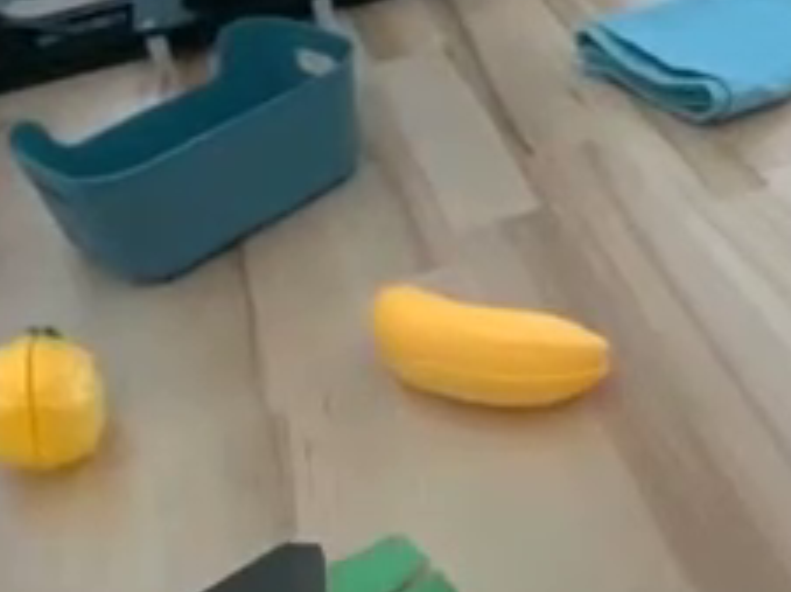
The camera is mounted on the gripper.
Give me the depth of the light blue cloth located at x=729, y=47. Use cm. ~58.1 cm
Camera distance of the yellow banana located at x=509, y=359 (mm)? ~393 mm
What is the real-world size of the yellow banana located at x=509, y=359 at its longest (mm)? ~86 mm
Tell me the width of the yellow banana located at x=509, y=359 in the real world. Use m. ~0.032 m
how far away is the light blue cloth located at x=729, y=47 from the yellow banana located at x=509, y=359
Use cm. ~27.4 cm
